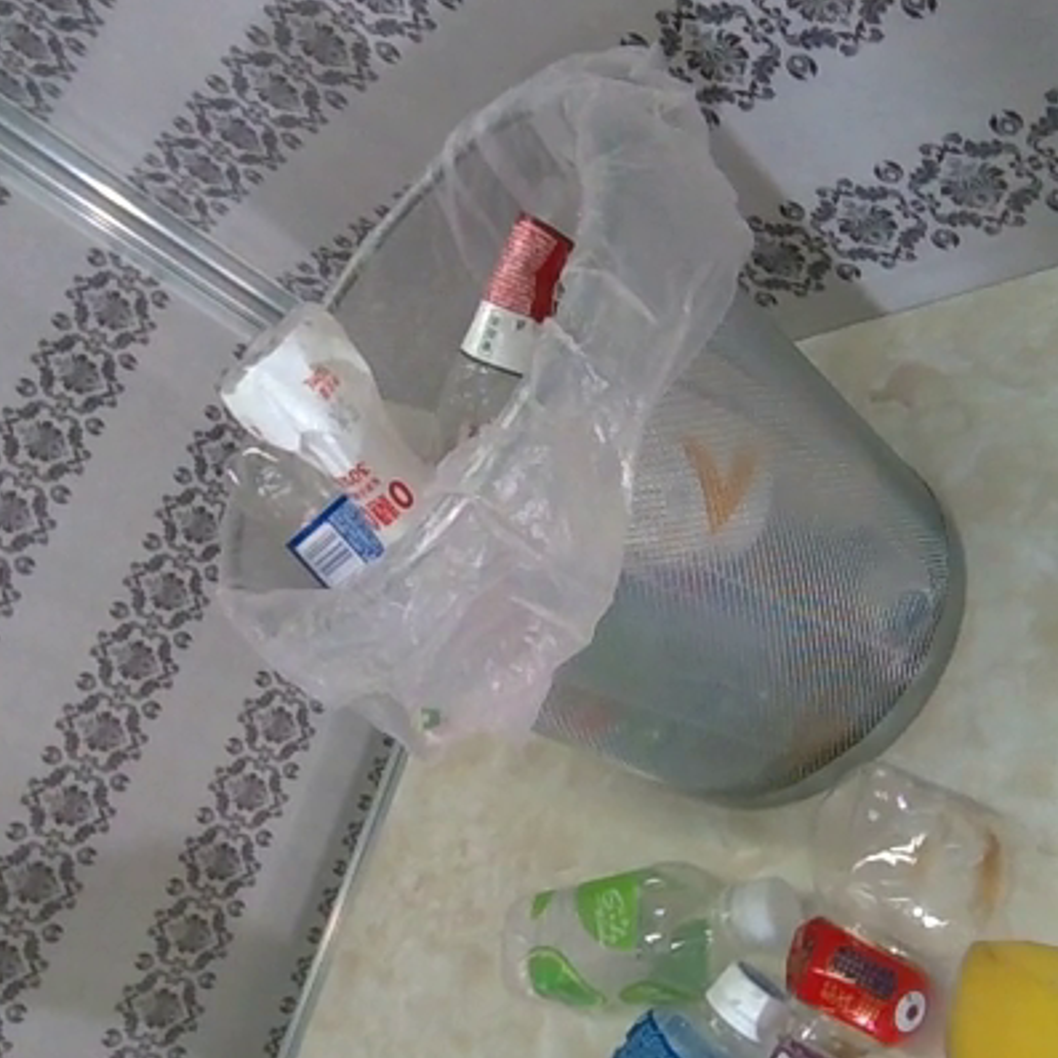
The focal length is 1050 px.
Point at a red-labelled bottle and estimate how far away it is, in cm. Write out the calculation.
Pixel: (856, 976)
Endpoints: (836, 1025), (876, 943)
Size in pixels = √((876 - 836)² + (1025 - 943)²) = 91 px
Physical size ≈ 3.6 cm
Depth = focal length × physical size / size in pixels = 1050 × 3.6 / 91 = 41.5 cm
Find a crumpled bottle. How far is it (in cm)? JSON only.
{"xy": [915, 854], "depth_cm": 46.6}
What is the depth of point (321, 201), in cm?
73.2
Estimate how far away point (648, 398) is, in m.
0.354
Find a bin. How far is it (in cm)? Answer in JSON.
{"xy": [800, 590], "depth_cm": 44.1}
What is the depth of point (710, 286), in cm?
36.1
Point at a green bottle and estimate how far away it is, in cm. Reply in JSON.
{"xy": [622, 931], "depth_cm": 50.5}
